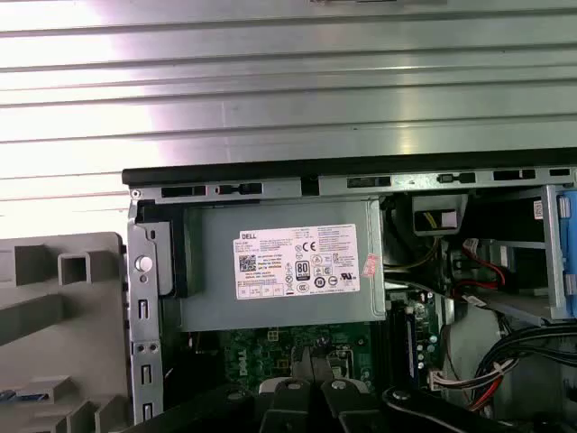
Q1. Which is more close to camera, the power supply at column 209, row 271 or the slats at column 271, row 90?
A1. That would be the power supply.

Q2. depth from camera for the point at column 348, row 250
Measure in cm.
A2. The point at column 348, row 250 sits about 22.5 centimeters away.

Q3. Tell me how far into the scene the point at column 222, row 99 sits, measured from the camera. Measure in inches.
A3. 15.2 inches.

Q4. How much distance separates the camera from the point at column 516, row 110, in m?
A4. About 0.393 meters from the camera.

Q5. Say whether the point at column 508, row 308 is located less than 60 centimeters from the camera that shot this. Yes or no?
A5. Yes.

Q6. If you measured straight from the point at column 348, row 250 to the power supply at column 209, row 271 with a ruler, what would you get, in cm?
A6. It's about 8.8 centimeters.

